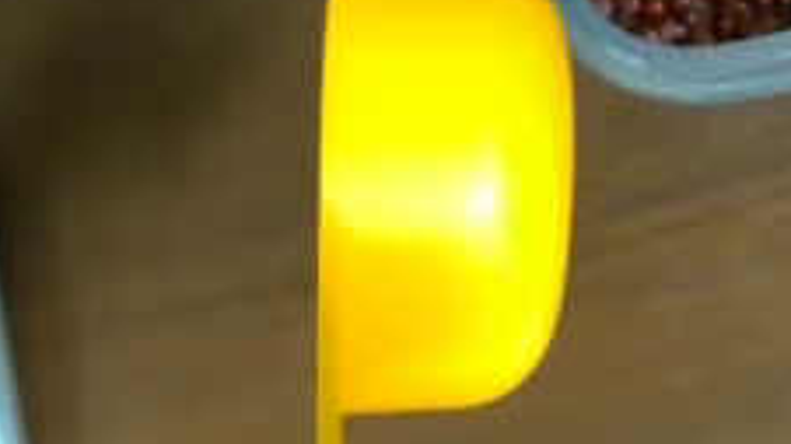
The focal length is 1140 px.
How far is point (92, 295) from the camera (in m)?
0.377
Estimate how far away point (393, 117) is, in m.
0.111
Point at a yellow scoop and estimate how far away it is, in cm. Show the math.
Position in the image: (446, 103)
Edge pixels: (321, 310), (556, 316)
Apparent size = sqrt((556 - 321)^2 + (316 - 310)^2) = 235 px
Real size: about 2.5 cm
Depth = focal length * real size / apparent size = 1140 * 2.5 / 235 = 12.1 cm
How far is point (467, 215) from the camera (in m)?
0.111
